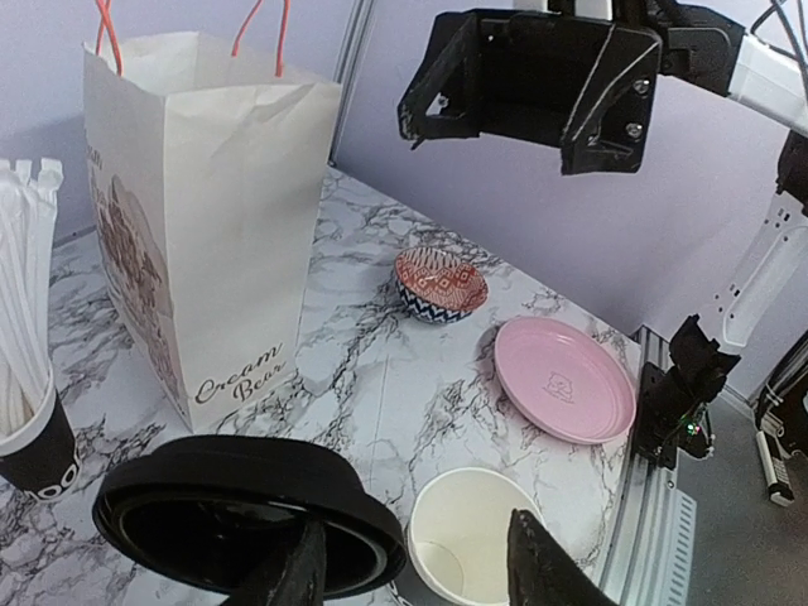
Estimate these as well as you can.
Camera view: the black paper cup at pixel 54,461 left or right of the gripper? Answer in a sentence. In the photo, the black paper cup at pixel 54,461 is found to the left of the gripper.
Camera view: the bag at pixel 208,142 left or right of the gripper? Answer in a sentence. In the photo, the bag at pixel 208,142 is found to the left of the gripper.
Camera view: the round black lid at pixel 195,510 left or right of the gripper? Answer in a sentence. In the photo, the round black lid at pixel 195,510 is found to the left of the gripper.
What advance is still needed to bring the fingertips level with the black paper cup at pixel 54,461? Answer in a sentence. Along the gripper's pointing direction, the black paper cup at pixel 54,461 lies ahead of the fingertips by 8.2 cm.
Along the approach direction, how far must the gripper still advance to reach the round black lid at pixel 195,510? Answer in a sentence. The forward offset of the round black lid at pixel 195,510 from the gripper's fingertips along the approach axis is 1.7 cm.
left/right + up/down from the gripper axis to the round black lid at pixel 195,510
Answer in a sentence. The gripper should go 7.3 cm to the left and 2.2 cm down.
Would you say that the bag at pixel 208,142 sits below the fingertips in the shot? No.
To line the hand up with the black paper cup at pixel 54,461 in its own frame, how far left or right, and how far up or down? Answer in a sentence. The gripper should go 24.3 cm to the left and 9.1 cm down.
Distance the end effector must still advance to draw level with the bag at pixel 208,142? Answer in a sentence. In the gripper's forward direction, the gap from the tips to the bag at pixel 208,142 measures 13.9 cm.
